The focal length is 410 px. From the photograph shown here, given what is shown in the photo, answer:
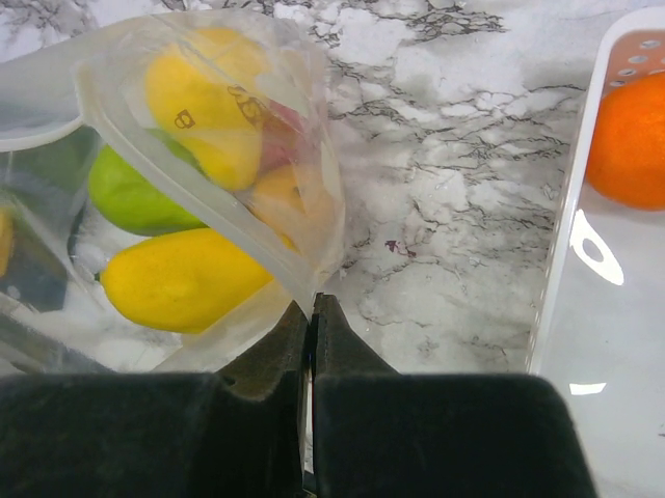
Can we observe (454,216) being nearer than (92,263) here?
Yes

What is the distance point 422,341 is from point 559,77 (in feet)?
0.683

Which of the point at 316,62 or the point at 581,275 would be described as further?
the point at 316,62

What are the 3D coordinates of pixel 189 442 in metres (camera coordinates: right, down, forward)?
(-0.011, 0.015, 0.032)

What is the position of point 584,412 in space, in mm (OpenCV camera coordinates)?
(169, 109, 273)

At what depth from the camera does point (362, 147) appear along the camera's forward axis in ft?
1.046

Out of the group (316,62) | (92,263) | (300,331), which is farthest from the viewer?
(92,263)

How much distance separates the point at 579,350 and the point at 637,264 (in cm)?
6.7

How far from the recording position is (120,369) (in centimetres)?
41.7

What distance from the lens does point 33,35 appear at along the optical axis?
43.3cm

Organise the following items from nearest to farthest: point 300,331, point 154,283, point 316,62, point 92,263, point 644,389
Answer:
point 300,331 → point 154,283 → point 644,389 → point 316,62 → point 92,263

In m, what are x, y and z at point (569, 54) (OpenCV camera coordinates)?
(0.156, -0.132, 0.268)

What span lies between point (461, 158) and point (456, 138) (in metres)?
0.015

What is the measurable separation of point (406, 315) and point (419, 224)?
0.232 feet

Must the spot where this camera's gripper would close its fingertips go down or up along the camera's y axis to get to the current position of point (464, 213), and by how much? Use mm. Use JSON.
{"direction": "up", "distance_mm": 48}

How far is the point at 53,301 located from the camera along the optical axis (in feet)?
1.439

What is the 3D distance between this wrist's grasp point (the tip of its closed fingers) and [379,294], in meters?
0.176

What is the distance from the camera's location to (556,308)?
27.5 cm

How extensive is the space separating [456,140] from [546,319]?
14.7cm

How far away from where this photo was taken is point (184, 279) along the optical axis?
21.0 centimetres

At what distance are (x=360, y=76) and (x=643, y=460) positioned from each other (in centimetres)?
33.3

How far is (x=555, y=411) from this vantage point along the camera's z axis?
1.24 inches

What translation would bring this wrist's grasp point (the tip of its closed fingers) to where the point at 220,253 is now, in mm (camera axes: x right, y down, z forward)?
(-55, -19, 68)

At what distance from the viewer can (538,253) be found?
0.280 meters

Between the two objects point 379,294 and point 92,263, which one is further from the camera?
point 92,263

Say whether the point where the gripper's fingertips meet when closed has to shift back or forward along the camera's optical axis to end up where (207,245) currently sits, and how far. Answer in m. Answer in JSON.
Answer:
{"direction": "forward", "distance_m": 0.068}

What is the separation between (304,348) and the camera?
3.78 inches
